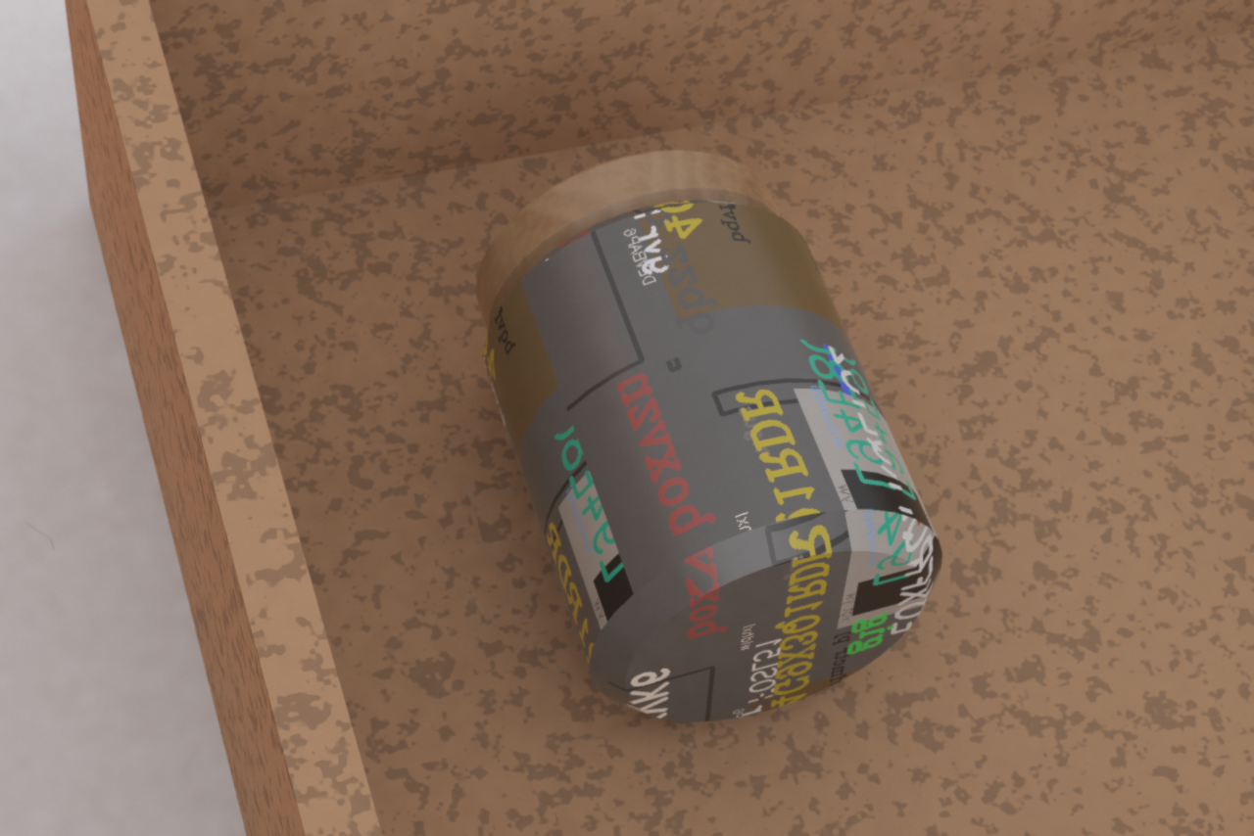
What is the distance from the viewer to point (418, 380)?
0.594 meters

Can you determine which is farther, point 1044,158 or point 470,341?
point 1044,158

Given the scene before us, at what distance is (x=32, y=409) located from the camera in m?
0.582

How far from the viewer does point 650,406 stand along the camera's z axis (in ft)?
1.659

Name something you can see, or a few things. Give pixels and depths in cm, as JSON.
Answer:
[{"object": "jar", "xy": [699, 440], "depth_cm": 49.9}]

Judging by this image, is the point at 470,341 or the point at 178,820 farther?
the point at 470,341

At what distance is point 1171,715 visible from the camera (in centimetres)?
56.2

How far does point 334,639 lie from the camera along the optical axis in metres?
0.551

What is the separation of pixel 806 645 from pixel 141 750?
0.147 metres

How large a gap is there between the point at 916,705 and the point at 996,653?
2.5 centimetres

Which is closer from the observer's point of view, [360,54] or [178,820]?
[178,820]

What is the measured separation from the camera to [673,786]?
0.539 metres

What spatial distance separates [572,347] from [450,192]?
0.121 meters

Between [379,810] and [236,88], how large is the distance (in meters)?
0.176

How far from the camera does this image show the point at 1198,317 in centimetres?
63.0

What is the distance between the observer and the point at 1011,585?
57.8 cm

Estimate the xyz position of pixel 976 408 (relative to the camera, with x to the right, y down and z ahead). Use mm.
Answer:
(86, -2, 606)

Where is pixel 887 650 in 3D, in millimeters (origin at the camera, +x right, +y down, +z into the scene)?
(60, 54, 564)
